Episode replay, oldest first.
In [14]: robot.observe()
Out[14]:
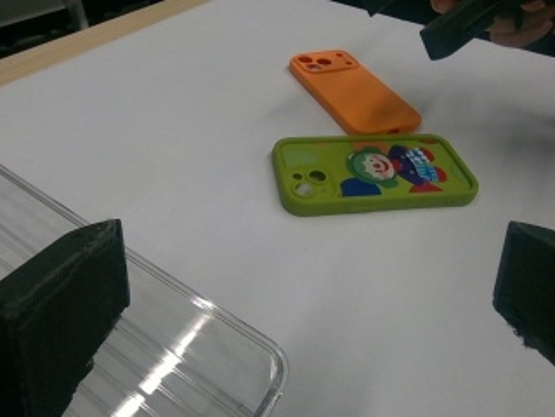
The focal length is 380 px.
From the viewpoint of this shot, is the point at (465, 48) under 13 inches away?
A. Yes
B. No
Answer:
B.
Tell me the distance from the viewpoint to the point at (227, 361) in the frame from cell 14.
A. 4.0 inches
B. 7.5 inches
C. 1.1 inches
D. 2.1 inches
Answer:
B.
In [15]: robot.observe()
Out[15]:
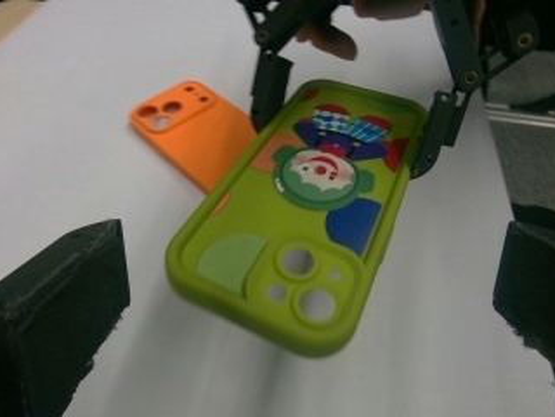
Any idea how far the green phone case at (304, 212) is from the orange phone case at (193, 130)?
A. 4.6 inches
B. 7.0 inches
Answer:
B.
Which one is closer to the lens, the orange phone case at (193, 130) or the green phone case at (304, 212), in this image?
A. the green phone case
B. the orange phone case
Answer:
A.
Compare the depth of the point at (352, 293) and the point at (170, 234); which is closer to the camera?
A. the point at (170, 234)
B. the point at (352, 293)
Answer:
B.
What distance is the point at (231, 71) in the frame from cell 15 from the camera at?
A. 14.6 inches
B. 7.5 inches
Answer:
A.
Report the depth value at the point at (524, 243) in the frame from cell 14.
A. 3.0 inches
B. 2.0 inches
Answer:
A.
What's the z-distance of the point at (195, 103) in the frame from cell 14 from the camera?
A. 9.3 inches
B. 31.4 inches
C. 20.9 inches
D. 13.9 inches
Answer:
D.
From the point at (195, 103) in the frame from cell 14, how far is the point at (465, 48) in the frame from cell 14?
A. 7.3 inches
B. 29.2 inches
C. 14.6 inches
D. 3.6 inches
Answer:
C.
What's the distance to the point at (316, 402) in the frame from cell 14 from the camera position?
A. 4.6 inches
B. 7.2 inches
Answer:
B.
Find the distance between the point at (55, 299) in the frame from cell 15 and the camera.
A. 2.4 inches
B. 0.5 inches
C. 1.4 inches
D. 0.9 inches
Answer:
A.
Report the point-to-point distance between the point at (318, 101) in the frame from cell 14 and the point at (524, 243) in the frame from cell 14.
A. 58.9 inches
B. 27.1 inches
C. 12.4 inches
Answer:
C.
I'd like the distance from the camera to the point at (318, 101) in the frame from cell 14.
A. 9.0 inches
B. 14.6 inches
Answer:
B.
